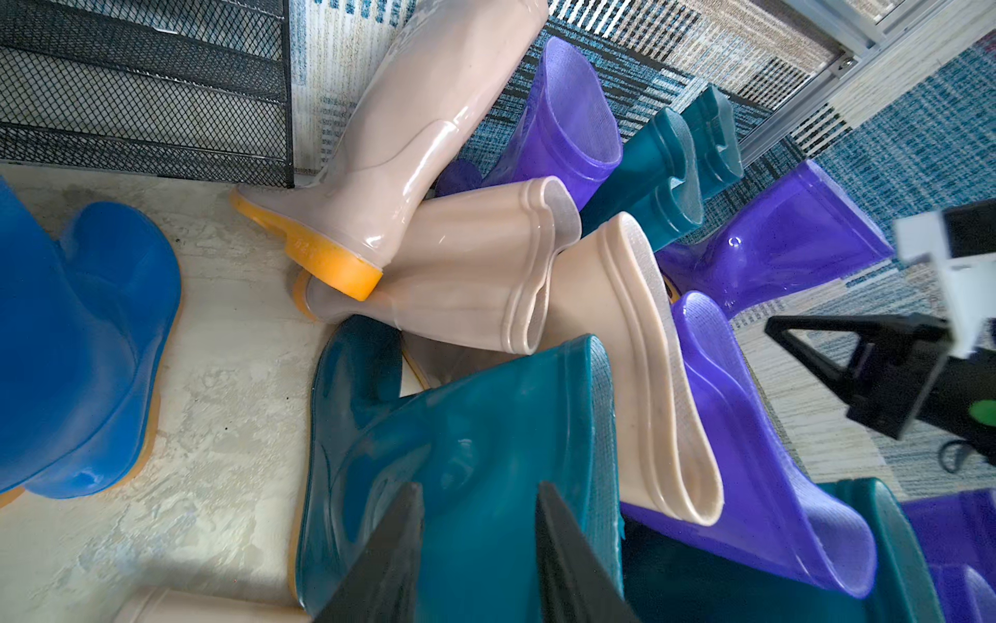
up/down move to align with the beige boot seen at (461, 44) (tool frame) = Up: 5 in.
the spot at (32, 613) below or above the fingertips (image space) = Below.
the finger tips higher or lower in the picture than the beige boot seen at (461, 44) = Lower.
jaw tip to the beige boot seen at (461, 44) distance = 12 in.
